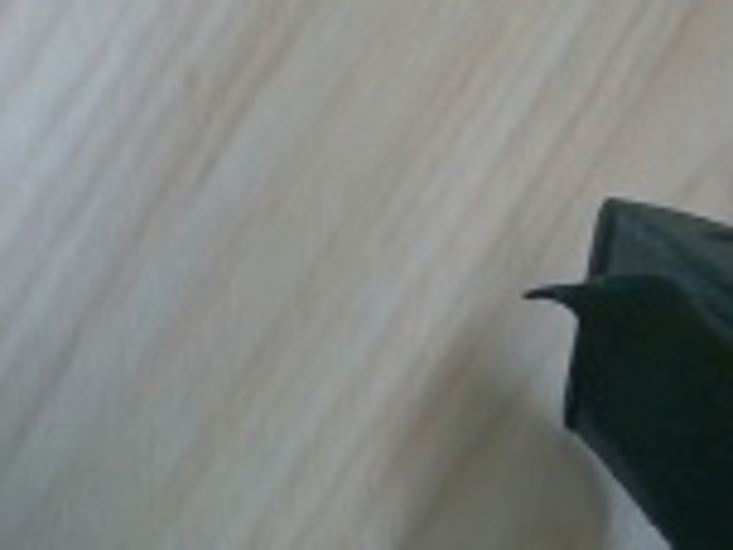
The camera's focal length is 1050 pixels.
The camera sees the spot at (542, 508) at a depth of 11.0 centimeters.
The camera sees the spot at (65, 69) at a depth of 12.1 centimeters.
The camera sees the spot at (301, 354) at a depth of 11.1 centimeters.
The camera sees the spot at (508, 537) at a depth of 10.8 centimeters.
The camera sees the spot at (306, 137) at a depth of 12.4 centimeters.
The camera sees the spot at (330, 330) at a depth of 11.4 centimeters.
